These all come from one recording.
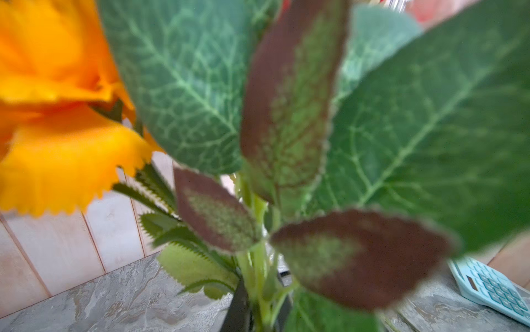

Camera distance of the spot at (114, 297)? 307 mm
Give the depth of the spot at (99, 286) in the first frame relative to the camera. 318 mm
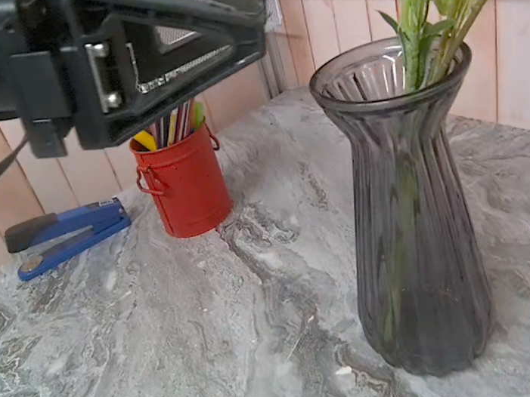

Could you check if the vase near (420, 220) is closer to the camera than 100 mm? No
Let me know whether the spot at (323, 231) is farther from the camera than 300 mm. Yes
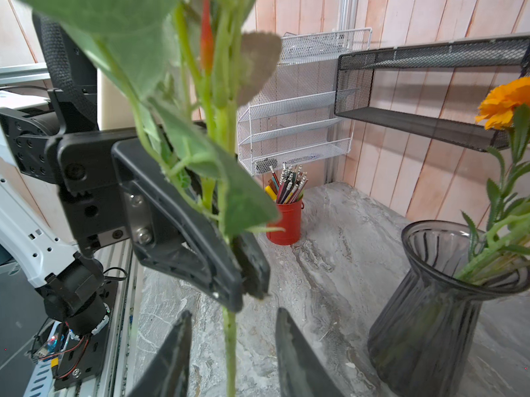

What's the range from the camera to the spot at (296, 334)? 80 mm
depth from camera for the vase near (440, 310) 253 mm
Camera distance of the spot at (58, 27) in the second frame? 191 mm
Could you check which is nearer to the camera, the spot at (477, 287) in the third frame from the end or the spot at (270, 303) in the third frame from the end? The spot at (270, 303) in the third frame from the end
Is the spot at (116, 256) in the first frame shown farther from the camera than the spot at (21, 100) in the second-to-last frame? Yes
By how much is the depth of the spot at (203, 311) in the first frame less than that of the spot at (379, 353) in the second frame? 90 mm
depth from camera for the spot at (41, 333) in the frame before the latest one 565 mm
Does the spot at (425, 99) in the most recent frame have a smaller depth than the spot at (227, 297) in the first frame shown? No
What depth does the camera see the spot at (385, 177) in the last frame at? 704 mm
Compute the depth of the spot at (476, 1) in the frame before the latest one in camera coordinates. 309 mm
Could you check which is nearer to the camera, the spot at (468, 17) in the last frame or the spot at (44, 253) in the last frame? The spot at (44, 253) in the last frame
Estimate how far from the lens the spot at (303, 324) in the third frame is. 416 mm
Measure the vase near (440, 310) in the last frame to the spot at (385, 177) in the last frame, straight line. 508 mm
